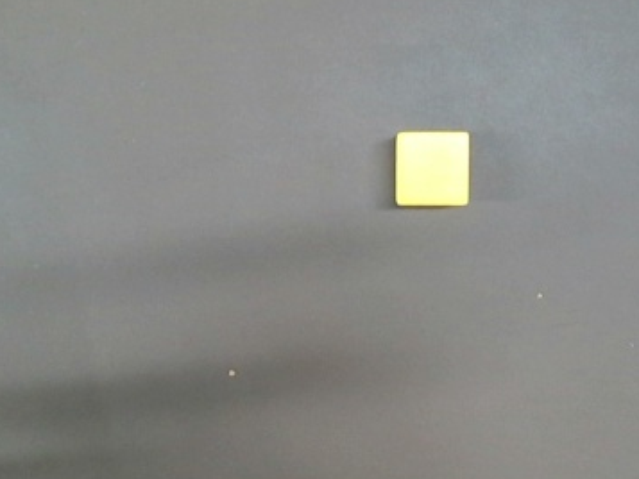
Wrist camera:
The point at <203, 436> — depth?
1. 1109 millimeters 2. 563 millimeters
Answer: 2.
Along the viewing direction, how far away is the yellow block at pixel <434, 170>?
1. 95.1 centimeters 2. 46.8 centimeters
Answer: 2.
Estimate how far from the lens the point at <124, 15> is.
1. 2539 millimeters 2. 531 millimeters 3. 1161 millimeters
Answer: 2.
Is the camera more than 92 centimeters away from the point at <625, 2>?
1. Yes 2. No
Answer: 2.
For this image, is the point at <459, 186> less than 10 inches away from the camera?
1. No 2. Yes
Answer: 1.
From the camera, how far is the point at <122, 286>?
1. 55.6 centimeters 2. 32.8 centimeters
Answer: 1.
